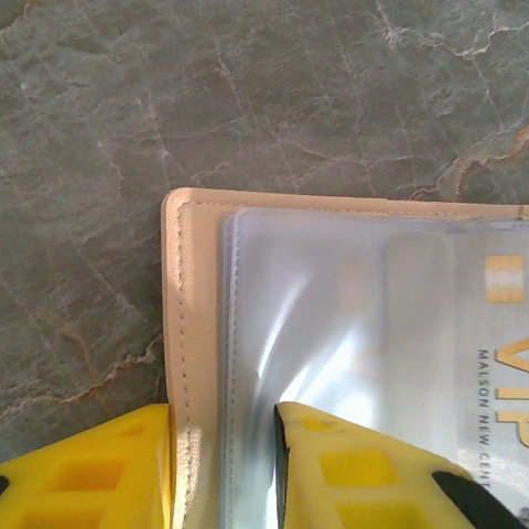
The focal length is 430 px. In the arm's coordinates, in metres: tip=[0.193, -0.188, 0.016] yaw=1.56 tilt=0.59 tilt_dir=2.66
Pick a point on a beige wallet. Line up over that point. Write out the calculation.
Beige wallet: pixel (190, 309)
Spot straight below the gripper: (230, 426)
Error right in the picture: about -0.009 m
Error up in the picture: about 0.025 m
Picture right, in the arm's axes = (cos(yaw), sin(yaw)) = (cos(1.56), sin(1.56)) = (0.011, 1.000)
Picture up, in the arm's axes = (-sin(yaw), cos(yaw)) = (-1.000, 0.011)
Move = error right * picture right + error up * picture up = -0.009 * (0.011, 1.000) + 0.025 * (-1.000, 0.011) = (-0.025, -0.009) m
Goal = tip + move = (0.193, -0.188) + (-0.025, -0.009) = (0.168, -0.197) m
Distance to move = sqrt((-0.025)^2 + (-0.009)^2) = 0.027 m
Lined up already (within 0.02 m)? 0.027 >= 0.02, so no
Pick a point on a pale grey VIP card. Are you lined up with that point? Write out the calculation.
Pale grey VIP card: pixel (511, 331)
Spot straight below the gripper: (230, 426)
Error right in the picture: about 0.070 m
Error up in the picture: about 0.018 m
Picture right, in the arm's axes = (cos(yaw), sin(yaw)) = (cos(1.56), sin(1.56)) = (0.011, 1.000)
Picture up, in the arm's axes = (-sin(yaw), cos(yaw)) = (-1.000, 0.011)
Move = error right * picture right + error up * picture up = 0.070 * (0.011, 1.000) + 0.018 * (-1.000, 0.011) = (-0.017, 0.070) m
Goal = tip + move = (0.193, -0.188) + (-0.017, 0.070) = (0.176, -0.118) m
Distance to move = sqrt((-0.017)^2 + 0.070^2) = 0.072 m
Lined up (within 0.02 m)? 0.072 >= 0.02, so no
